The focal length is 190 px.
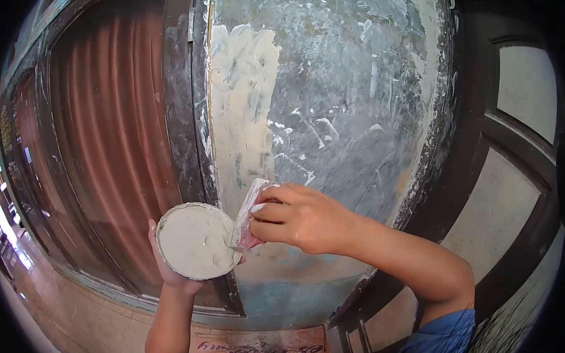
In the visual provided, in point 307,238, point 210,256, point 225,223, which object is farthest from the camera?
point 225,223

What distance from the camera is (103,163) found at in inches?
24.95

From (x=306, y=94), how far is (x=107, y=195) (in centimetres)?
101.0

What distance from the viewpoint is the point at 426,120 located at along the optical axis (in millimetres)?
415

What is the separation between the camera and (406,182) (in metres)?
0.516

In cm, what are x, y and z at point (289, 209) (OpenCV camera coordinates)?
(0.8, 3.7, 21.7)

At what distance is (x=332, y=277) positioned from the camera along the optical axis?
0.728 m

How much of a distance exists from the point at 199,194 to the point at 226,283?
469mm

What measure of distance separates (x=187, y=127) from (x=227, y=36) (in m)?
0.217

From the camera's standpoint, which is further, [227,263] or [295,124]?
[295,124]

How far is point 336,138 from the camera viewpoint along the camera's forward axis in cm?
42.7

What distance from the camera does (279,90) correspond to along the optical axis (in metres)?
0.365

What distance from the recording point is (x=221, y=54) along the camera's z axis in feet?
1.020

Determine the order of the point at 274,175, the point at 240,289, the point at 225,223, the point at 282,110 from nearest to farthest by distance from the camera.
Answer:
the point at 225,223 < the point at 282,110 < the point at 274,175 < the point at 240,289

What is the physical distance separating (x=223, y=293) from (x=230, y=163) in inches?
26.23

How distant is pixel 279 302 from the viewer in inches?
31.98

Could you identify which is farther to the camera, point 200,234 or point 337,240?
point 200,234

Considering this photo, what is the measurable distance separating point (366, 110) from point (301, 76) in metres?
0.169

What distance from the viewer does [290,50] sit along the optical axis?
0.323 meters

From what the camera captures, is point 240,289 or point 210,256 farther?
point 240,289

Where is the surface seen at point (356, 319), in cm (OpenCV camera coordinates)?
(45.1, 84.7, 85.5)

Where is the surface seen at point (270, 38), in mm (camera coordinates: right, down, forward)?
(-21, -269, 306)

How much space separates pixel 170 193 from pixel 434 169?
0.998 meters
